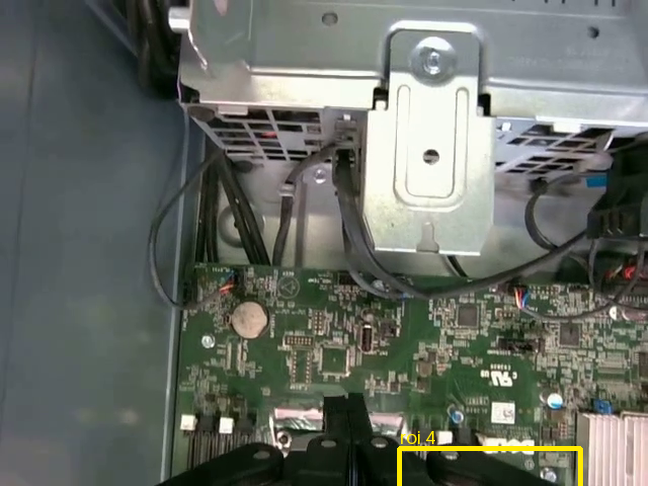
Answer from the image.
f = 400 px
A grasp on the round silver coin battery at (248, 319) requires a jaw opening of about 21 millimetres.
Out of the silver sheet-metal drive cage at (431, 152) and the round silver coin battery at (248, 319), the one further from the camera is the round silver coin battery.
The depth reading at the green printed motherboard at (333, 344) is 227 millimetres.
